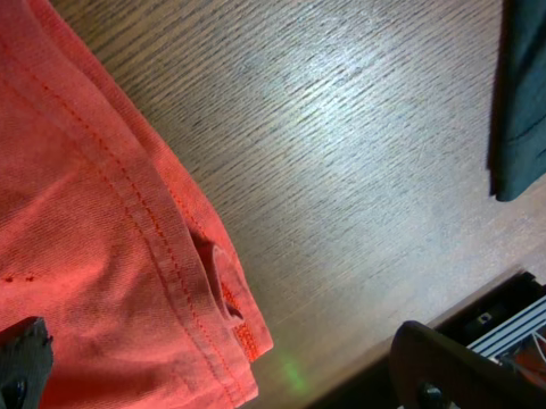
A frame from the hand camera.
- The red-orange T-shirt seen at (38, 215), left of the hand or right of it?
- Left
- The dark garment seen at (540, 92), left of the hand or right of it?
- Right
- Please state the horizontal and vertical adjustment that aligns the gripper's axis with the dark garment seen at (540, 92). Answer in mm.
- Right: 139 mm, then up: 49 mm
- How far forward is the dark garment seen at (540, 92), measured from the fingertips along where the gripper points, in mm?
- Approx. 94 mm
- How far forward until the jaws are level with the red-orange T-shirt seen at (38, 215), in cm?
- Approx. 2.0 cm
